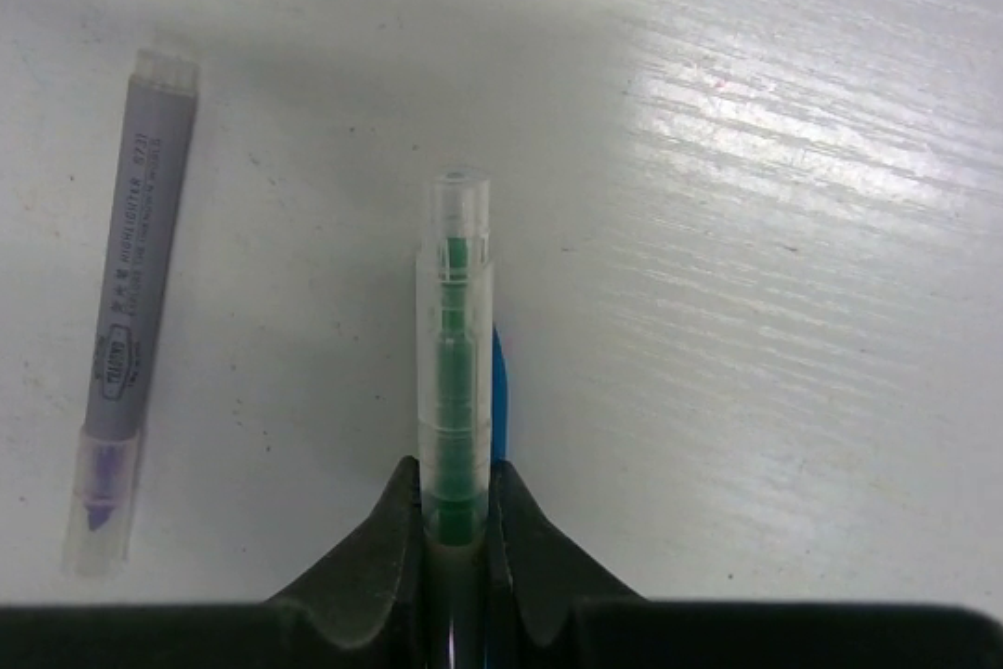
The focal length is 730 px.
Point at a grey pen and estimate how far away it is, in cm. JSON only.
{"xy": [162, 90], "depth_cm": 14.0}
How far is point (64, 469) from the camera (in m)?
0.171
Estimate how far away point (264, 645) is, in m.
0.038
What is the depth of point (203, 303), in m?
0.154
